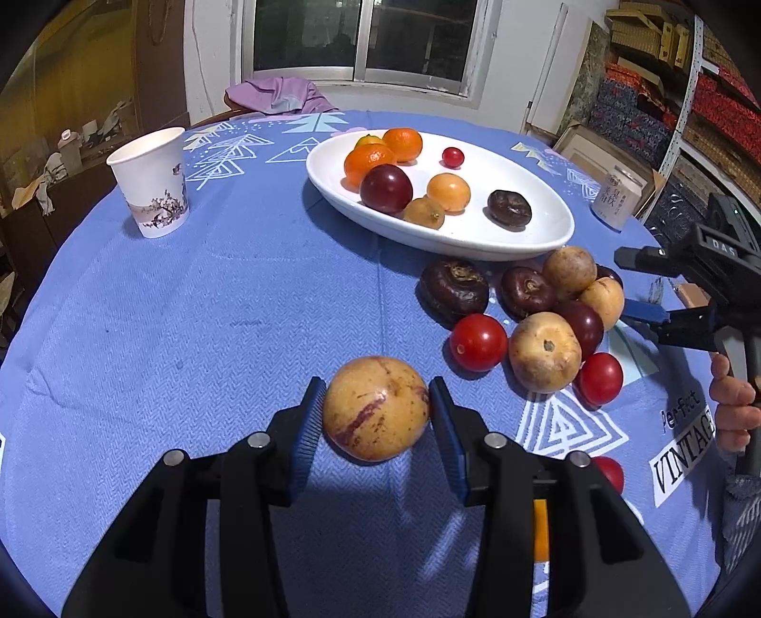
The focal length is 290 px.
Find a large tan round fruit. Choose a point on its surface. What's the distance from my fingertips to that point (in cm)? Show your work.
Where the fingertips would meet: pixel (375, 389), depth ≈ 13.1 cm
Large tan round fruit: pixel (376, 400), depth ≈ 9.9 cm
Ahead = object depth − fingertip depth = 9.9 − 13.1 = -3.2 cm
Right of the fingertips ≈ 0.0 cm
Down from the fingertips ≈ -0.5 cm
Total distance = √(ahead² + right² + down²) = √((-3.2)² + 0.0² + (-0.5)²) = 3.2 cm
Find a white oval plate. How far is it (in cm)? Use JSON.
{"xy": [476, 228], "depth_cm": 22.9}
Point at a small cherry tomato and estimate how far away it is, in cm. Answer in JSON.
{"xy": [479, 337], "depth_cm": 13.8}
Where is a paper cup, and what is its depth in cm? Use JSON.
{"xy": [146, 166], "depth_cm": 14.8}
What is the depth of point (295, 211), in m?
0.23
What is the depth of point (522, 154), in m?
0.45
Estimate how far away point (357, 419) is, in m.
0.10
